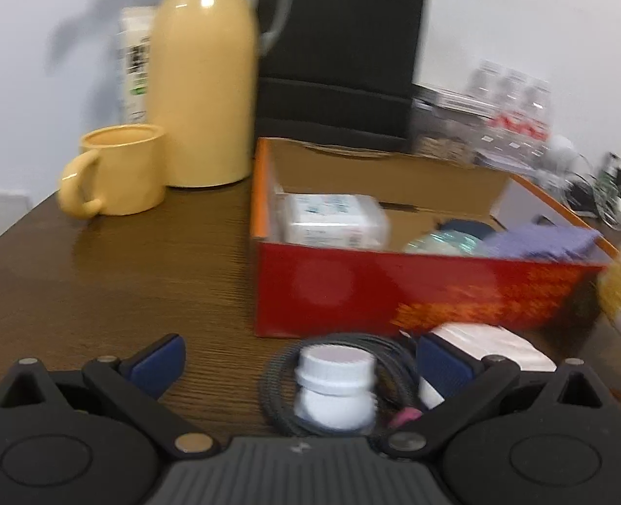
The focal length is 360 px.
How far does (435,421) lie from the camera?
0.07m

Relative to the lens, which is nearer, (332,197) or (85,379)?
(85,379)

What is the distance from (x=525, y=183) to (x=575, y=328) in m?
0.20

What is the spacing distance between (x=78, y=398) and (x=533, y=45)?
79.2 centimetres

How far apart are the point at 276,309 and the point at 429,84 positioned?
0.55m

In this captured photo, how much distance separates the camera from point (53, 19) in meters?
0.48

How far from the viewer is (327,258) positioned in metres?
0.19

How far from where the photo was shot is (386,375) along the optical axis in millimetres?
200

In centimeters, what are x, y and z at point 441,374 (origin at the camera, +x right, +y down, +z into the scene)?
(4.5, 4.2, 11.5)

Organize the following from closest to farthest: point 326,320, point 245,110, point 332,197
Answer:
1. point 326,320
2. point 332,197
3. point 245,110

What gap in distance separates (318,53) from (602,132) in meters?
0.67

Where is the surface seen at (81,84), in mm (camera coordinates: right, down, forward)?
(-451, -331, 557)

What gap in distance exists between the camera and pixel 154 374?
0.11 metres

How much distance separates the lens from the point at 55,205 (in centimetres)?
33.5

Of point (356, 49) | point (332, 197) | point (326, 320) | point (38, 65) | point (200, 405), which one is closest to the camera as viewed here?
point (200, 405)

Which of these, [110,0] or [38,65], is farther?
[38,65]

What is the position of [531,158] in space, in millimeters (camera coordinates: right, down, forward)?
(429, -179, 596)

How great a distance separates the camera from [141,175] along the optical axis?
32.7cm

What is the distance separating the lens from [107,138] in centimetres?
34.7

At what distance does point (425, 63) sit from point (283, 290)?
0.55 meters

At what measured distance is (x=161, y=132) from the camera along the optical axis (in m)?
0.35

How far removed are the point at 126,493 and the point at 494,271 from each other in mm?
220

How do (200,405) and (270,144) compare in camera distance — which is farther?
(270,144)
